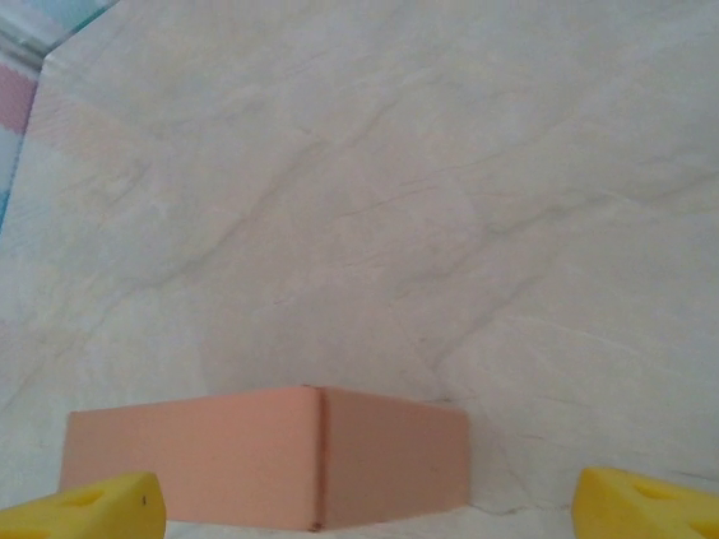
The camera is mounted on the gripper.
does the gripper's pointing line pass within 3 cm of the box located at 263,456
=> No.
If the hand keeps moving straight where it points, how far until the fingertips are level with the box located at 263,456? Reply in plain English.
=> The axial distance from the jaws to the box located at 263,456 is 1.9 in.
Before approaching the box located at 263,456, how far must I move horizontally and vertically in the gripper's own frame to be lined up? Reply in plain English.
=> The in-plane displacement from the gripper axis to the box located at 263,456 amounts to 1.2 in left and 1.4 in down.
